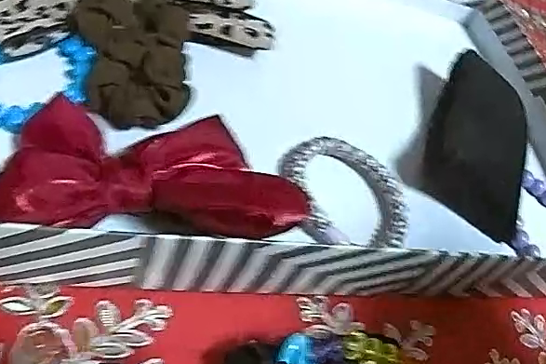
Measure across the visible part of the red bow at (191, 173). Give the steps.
Real size ≈ 10.0 cm
Edge pixels: (12, 156), (294, 183)
Size in the image = sqrt((294 - 12)^2 + (183 - 156)^2) = 283 px
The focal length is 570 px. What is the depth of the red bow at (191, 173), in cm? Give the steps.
Depth = focal length * real size / size in the image = 570 * 10.0 / 283 = 20.1 cm
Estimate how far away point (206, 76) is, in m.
0.262
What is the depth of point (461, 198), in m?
0.243
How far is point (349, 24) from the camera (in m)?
0.318
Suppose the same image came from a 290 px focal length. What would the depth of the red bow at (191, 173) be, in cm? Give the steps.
Depth = focal length * real size / size in the image = 290 * 10.0 / 283 = 10.2 cm
